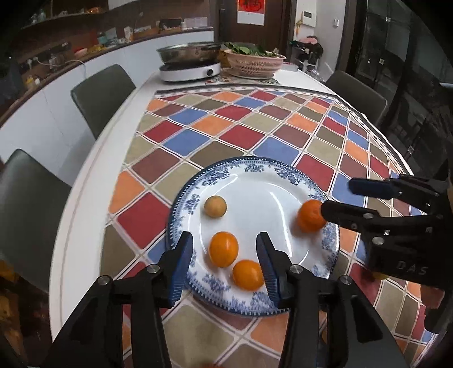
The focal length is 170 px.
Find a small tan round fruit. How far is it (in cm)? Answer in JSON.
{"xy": [215, 206], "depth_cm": 20.7}
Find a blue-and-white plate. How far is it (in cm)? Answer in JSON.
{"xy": [256, 166], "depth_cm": 26.2}
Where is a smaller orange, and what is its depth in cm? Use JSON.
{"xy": [248, 274], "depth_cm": 15.3}
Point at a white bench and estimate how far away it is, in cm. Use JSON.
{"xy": [84, 181], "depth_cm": 26.3}
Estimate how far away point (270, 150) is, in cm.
30.3
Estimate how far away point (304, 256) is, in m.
0.185
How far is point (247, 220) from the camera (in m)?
0.216
